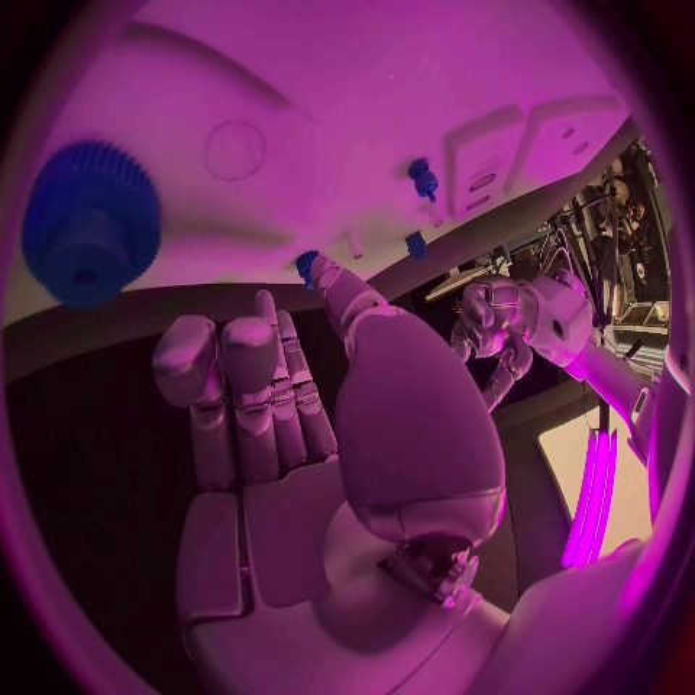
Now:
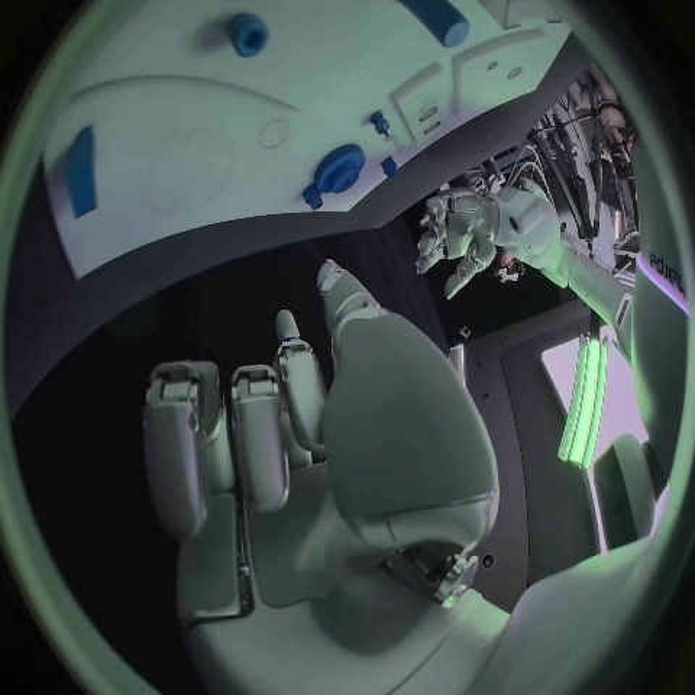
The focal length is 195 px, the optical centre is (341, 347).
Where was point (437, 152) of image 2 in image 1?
[466, 233]
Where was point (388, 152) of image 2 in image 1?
[419, 225]
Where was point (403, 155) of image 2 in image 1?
[434, 232]
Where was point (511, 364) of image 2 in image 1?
[507, 446]
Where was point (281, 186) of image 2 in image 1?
[264, 247]
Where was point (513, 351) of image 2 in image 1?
[509, 432]
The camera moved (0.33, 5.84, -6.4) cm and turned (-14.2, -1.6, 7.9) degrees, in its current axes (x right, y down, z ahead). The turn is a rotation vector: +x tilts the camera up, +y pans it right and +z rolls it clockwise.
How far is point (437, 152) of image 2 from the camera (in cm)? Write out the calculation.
In image 1: (466, 233)
Lens distortion: too large to triangulate
Estimated depth ~ 27.0 cm
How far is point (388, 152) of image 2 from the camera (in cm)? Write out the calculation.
In image 1: (419, 225)
Lens distortion: too large to triangulate
Estimated depth ~ 21.0 cm
